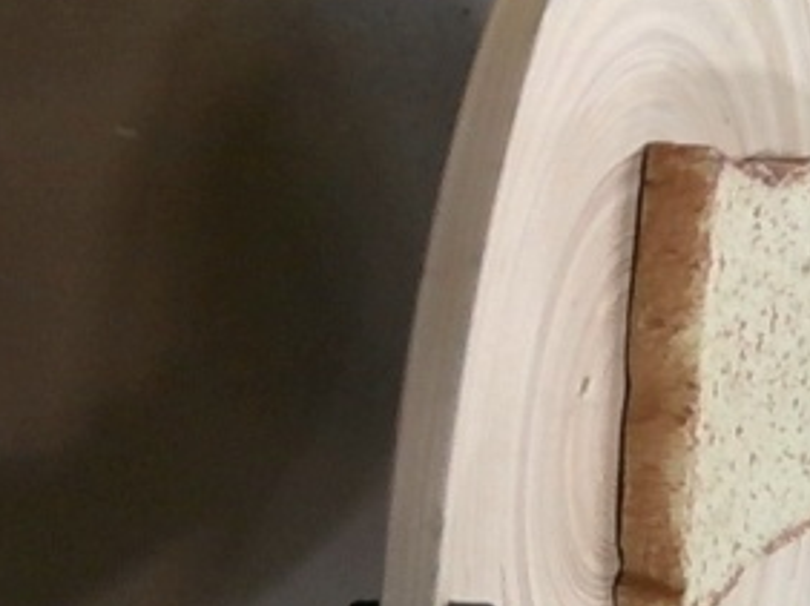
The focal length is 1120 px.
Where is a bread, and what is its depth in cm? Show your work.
Position in the image: (768, 257)
Endpoints: (737, 582), (777, 159)
Apparent size = sqrt((777 - 737)^2 + (582 - 159)^2) = 425 px
Real size ≈ 10.6 cm
Depth = focal length * real size / apparent size = 1120 * 10.6 / 425 = 27.9 cm
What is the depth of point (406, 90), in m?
0.290
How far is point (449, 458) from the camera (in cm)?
13.4
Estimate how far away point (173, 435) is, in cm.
22.6
